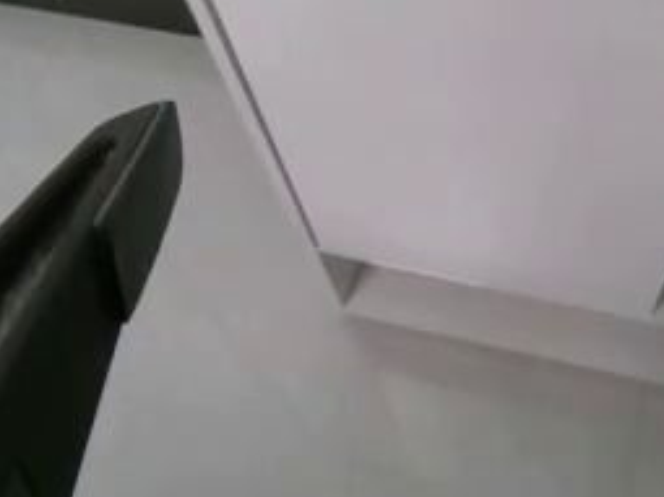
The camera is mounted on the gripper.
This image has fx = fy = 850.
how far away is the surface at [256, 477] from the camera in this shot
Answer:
Its depth is about 78.6 centimetres.
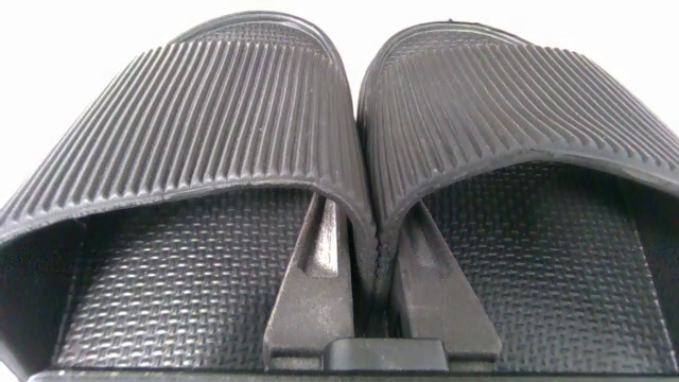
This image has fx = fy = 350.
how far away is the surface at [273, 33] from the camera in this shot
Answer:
Its depth is about 14.8 centimetres.
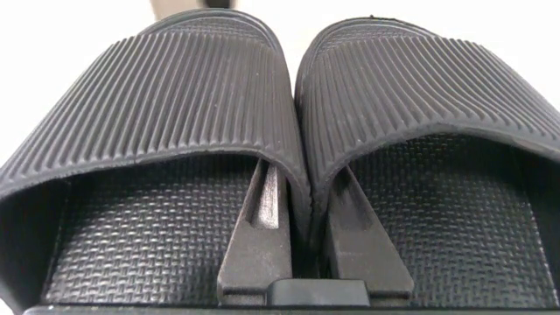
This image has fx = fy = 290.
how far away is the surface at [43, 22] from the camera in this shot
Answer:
Its depth is about 25.5 centimetres.
